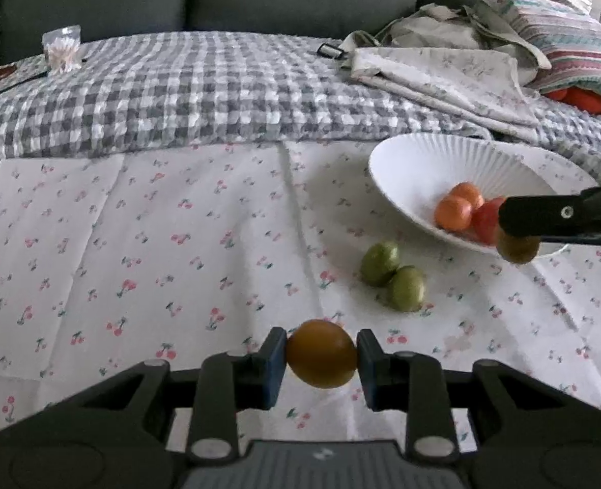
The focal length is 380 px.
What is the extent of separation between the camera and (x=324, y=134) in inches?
17.52

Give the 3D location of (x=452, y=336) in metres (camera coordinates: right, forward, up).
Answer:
(0.108, 0.250, -0.066)

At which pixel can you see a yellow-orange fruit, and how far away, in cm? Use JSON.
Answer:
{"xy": [322, 353], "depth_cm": 13.9}

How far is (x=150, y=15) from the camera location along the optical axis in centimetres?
75.8

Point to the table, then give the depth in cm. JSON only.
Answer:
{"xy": [123, 236], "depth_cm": 31.1}

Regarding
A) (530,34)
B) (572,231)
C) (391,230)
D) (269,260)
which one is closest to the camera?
(572,231)

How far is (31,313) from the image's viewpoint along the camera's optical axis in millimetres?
236

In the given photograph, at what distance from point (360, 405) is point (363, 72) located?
43.7 cm

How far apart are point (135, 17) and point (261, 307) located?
34.09 inches

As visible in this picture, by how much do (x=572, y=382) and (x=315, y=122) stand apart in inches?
15.32

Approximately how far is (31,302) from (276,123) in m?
0.331

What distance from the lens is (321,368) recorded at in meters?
0.139

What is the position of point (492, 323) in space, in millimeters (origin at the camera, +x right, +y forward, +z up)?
(145, 257, -60)

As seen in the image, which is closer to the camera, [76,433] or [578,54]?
[76,433]

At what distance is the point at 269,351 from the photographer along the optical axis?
0.389 ft

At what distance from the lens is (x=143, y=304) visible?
25.8 centimetres

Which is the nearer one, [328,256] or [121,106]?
[328,256]

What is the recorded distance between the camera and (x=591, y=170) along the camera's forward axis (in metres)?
0.418

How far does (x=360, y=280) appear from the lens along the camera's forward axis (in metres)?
0.290
